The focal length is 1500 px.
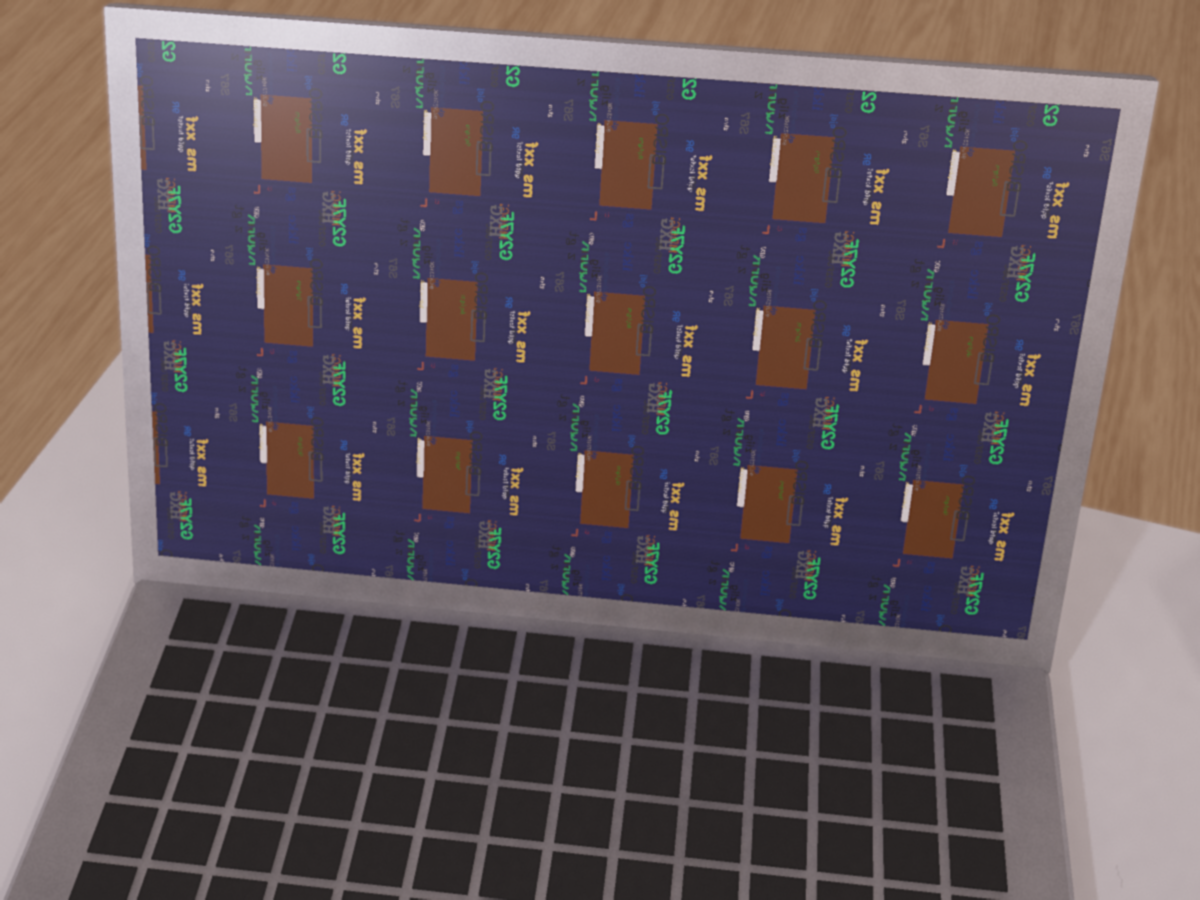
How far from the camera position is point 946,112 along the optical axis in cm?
42.4

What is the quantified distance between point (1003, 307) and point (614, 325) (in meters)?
0.115

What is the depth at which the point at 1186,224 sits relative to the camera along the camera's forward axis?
2.174 meters

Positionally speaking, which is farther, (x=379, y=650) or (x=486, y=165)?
(x=379, y=650)

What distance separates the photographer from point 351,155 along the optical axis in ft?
1.460

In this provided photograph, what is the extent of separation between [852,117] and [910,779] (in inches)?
7.72

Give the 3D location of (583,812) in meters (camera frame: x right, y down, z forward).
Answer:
(-0.005, 0.107, 0.442)

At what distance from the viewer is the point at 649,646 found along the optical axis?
483mm

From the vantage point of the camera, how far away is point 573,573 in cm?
48.4

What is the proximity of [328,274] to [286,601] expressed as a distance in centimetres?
11.2

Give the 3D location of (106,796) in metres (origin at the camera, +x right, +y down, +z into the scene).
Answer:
(-0.146, 0.103, 0.445)

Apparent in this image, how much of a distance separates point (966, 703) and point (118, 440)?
0.319m

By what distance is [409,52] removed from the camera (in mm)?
434

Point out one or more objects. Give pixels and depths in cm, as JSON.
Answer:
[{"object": "laptop", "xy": [590, 466], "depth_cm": 47.1}]

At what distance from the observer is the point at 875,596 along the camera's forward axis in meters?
0.476

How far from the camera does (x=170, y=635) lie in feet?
1.587

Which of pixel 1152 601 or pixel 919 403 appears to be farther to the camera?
pixel 1152 601

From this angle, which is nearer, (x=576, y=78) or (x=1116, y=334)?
(x=576, y=78)
